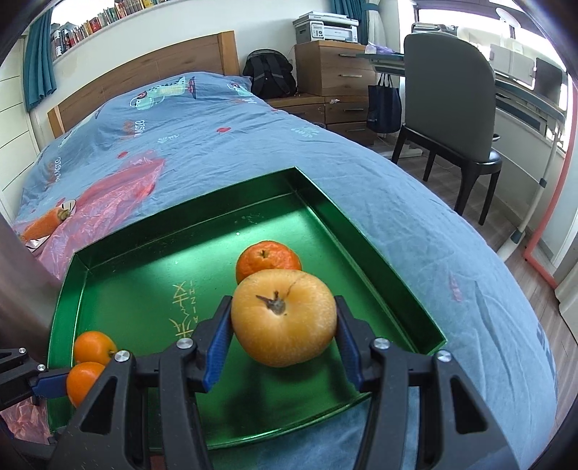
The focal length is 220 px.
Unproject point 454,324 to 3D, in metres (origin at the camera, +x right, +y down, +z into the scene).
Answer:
(0.122, 0.058, 0.115)

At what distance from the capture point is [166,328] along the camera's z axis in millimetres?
150

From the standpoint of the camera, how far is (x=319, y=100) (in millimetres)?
1250

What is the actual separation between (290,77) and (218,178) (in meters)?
1.416

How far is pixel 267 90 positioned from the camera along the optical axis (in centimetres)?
123.1

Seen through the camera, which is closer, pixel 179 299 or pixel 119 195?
pixel 179 299

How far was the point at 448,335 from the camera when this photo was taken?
112 mm

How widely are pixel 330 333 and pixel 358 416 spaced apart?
6.4cm

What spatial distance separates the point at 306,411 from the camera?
0.103 meters

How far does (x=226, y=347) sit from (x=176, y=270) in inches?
4.96

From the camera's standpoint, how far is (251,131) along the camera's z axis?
19.06 inches

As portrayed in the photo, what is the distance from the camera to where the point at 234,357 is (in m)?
0.132

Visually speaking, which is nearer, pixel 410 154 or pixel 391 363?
pixel 391 363

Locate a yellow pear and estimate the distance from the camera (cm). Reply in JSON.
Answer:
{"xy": [284, 321], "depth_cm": 9.1}

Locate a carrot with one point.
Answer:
[41,225]

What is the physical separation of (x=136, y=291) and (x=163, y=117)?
3.254 ft

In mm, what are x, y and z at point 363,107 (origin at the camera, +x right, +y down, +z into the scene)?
(607, -1004, 1357)

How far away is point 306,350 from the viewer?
88 mm

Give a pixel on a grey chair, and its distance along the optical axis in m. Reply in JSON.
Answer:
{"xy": [448, 101], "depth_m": 0.498}

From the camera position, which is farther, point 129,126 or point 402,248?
point 129,126
